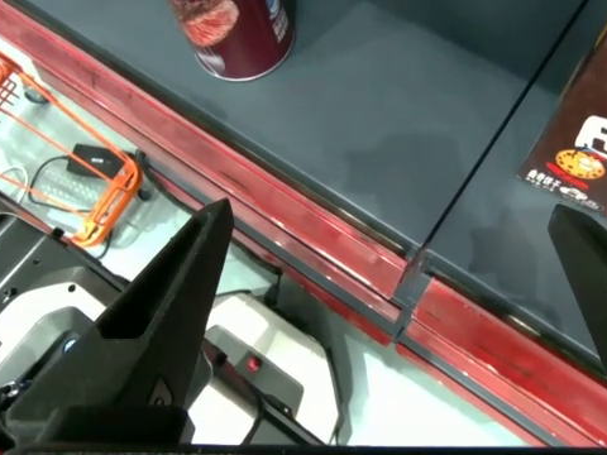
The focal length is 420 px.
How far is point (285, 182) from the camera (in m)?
0.25
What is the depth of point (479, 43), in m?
0.26
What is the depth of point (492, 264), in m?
0.23
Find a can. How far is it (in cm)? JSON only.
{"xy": [238, 30], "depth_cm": 22.6}
